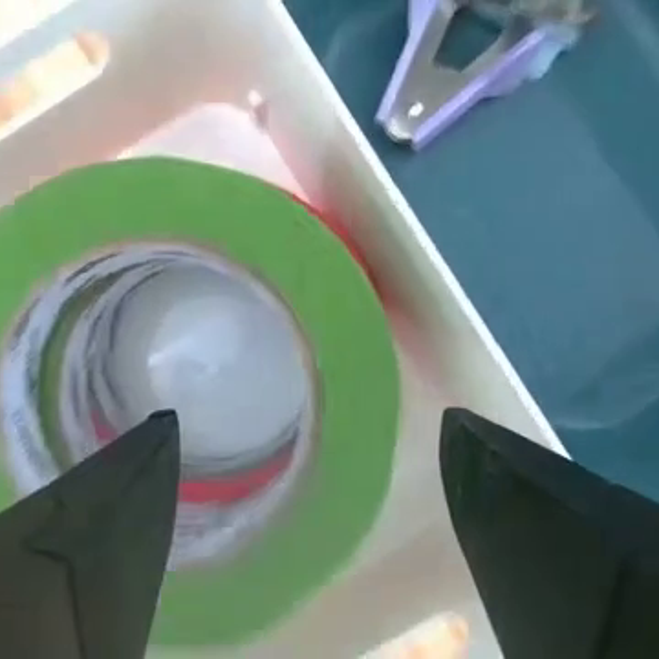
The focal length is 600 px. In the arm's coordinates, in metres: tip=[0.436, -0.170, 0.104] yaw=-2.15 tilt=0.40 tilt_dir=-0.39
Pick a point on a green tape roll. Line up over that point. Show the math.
Green tape roll: at (158, 396)
Going straight down, the gripper lands at: (313, 417)
Gap right in the image ≈ -0.054 m
Gap up in the image ≈ -0.001 m
Image right, in the arm's axes = (cos(yaw), sin(yaw)) = (cos(-2.15), sin(-2.15)) = (-0.547, -0.837)
Image up, in the arm's axes = (-sin(yaw), cos(yaw)) = (0.837, -0.547)
Move = gap right × image right + gap up × image up = -0.054 × (-0.547, -0.837) + (-0.001) × (0.837, -0.547) = (0.029, 0.046) m
New position = tip + move = (0.436, -0.170) + (0.029, 0.046) = (0.465, -0.124) m
Distance to move = √(0.029² + 0.046²) = 0.054 m
Lined up before moving (within 0.02 m)? 0.054 ≥ 0.02, so no
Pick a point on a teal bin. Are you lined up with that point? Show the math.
Teal bin: at (630, 238)
Going straight down, the gripper lands at: (313, 417)
Gap right in the image ≈ 0.111 m
Gap up in the image ≈ 0.055 m
Image right, in the arm's axes = (cos(yaw), sin(yaw)) = (cos(-2.15), sin(-2.15)) = (-0.547, -0.837)
Image up, in the arm's axes = (-sin(yaw), cos(yaw)) = (0.837, -0.547)
Move = gap right × image right + gap up × image up = 0.111 × (-0.547, -0.837) + 0.055 × (0.837, -0.547) = (-0.015, -0.123) m
New position = tip + move = (0.436, -0.170) + (-0.015, -0.123) = (0.421, -0.293) m
Distance to move = √((-0.015)² + (-0.123)²) = 0.124 m
Lined up (within 0.02 m)? 0.124 ≥ 0.02, so no
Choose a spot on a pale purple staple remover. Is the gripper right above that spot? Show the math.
Pale purple staple remover: at (473, 54)
Going straight down, the gripper lands at: (313, 417)
Gap right in the image ≈ 0.055 m
Gap up in the image ≈ 0.117 m
Image right, in the arm's axes = (cos(yaw), sin(yaw)) = (cos(-2.15), sin(-2.15)) = (-0.547, -0.837)
Image up, in the arm's axes = (-sin(yaw), cos(yaw)) = (0.837, -0.547)
Move = gap right × image right + gap up × image up = 0.055 × (-0.547, -0.837) + 0.117 × (0.837, -0.547) = (0.068, -0.110) m
New position = tip + move = (0.436, -0.170) + (0.068, -0.110) = (0.504, -0.280) m
Distance to move = √(0.068² + (-0.110)²) = 0.129 m
Lined up (within 0.02 m)? 0.129 ≥ 0.02, so no
